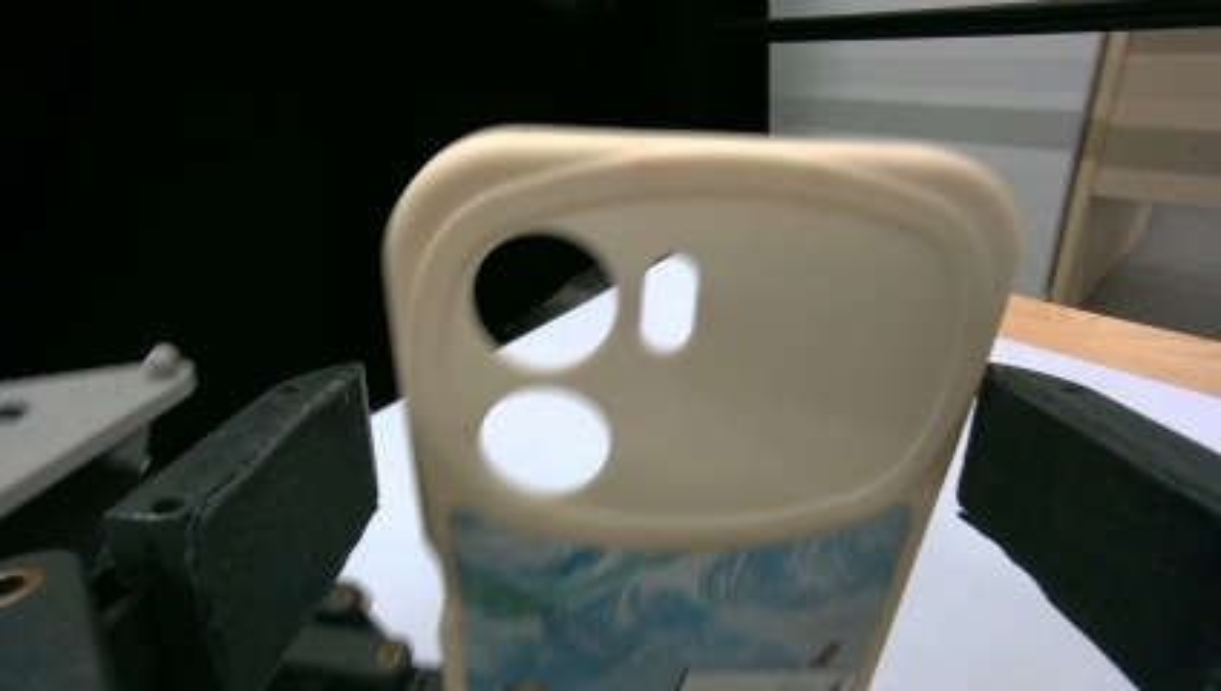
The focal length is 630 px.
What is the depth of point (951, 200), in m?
0.06
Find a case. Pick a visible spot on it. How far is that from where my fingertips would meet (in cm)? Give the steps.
Where the fingertips would meet: pixel (658, 380), depth ≈ 11.2 cm
Case: pixel (750, 375), depth ≈ 7.2 cm
Forward = object depth − fingertip depth = 7.2 − 11.2 = -4.0 cm
Right of the fingertips ≈ 0.7 cm
Down from the fingertips ≈ -0.3 cm
Straight-line distance = √(forward² + right² + down²) = √((-4.0)² + 0.7² + (-0.3)²) = 4.1 cm
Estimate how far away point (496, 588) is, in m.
0.09
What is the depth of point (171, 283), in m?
0.81
